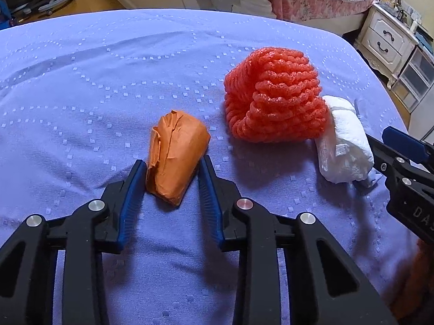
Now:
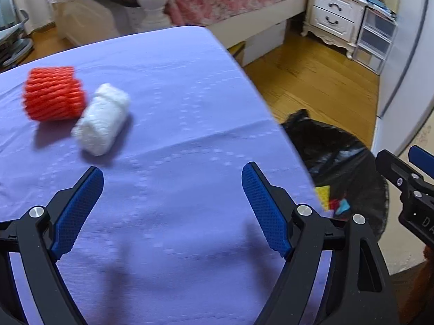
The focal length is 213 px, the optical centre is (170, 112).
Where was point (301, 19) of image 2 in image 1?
[354, 36]
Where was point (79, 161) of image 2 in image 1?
[322, 204]
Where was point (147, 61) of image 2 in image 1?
[329, 70]
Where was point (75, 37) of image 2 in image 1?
out of view
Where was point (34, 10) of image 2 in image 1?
out of view
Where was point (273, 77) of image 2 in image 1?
hidden
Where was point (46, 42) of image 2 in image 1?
out of view
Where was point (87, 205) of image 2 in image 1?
on the gripper
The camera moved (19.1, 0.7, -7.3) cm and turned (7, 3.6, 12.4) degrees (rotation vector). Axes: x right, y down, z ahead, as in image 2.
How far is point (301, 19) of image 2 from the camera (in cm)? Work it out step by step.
Match in image 1: (354, 36)
Lens distortion: too large to triangulate
Depth by eye ≈ 161.2 cm
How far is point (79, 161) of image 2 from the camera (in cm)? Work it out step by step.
Match in image 1: (322, 204)
Lens distortion: too large to triangulate
Depth by eye ≈ 17.8 cm
